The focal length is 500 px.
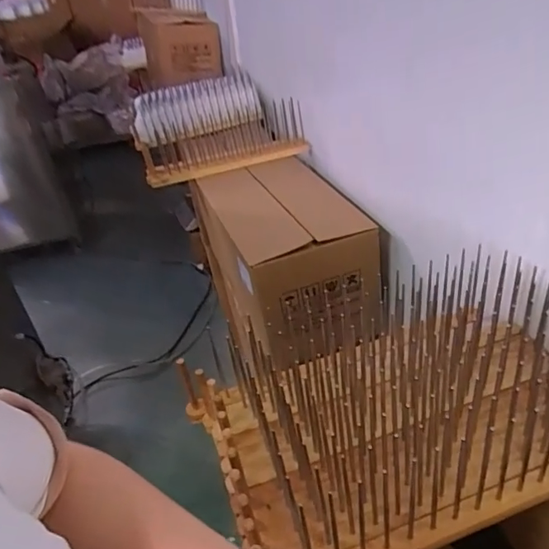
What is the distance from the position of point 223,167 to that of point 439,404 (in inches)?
42.73

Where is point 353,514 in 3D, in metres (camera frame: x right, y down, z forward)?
(0.090, 0.274, 0.546)

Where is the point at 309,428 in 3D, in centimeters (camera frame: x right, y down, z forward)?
(4.7, 20.6, 65.6)

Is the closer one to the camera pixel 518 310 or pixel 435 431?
pixel 435 431

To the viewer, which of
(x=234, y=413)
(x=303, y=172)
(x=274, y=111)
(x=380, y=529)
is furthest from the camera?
(x=274, y=111)

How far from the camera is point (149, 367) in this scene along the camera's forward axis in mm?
2032

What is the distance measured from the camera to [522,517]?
604mm

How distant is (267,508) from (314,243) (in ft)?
2.063

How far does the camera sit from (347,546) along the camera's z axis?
512 mm

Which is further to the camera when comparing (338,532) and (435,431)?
(435,431)

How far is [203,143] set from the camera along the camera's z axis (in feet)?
5.638

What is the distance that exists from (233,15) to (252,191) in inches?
37.19

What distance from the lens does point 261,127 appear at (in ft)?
5.879

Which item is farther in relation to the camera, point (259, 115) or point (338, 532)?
point (259, 115)

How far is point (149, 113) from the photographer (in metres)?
1.849

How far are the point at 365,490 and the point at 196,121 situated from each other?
61.77 inches

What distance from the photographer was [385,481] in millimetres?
578

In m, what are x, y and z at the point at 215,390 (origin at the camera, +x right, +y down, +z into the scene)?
(-0.074, 0.147, 0.625)

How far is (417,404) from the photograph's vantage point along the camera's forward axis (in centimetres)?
65.5

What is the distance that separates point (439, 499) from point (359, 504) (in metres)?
0.091

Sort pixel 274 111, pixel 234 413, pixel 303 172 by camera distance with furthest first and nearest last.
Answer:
pixel 274 111 → pixel 303 172 → pixel 234 413

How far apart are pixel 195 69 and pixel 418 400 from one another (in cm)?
233.3

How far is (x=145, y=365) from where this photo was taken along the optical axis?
2.027 metres
